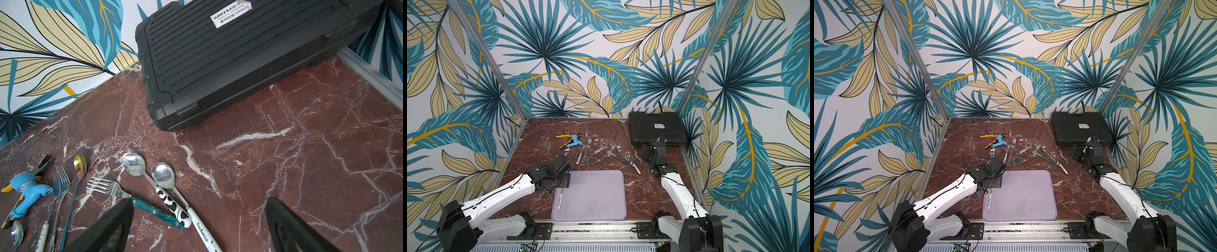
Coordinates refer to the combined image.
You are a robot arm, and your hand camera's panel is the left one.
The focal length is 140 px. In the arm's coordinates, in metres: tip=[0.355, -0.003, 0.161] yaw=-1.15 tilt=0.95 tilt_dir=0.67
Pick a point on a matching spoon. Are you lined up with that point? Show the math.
Matching spoon: pixel (163, 174)
Going straight down, the gripper lands at: (229, 200)
Error right in the picture ≈ -0.110 m
Error up in the picture ≈ 0.037 m
Picture right, in the arm's axes = (cos(yaw), sin(yaw)) = (cos(-1.15), sin(-1.15)) = (0.408, -0.913)
Picture up, in the arm's axes = (-sin(yaw), cos(yaw)) = (0.913, 0.408)
Move = error right × picture right + error up × picture up = -0.110 × (0.408, -0.913) + 0.037 × (0.913, 0.408) = (-0.011, 0.116) m
Target = tip + move = (0.355, -0.003) + (-0.011, 0.116) = (0.344, 0.113) m
Length of the move = √((-0.011)² + 0.116²) = 0.117 m
Lined up (within 0.02 m)? 0.117 ≥ 0.02, so no
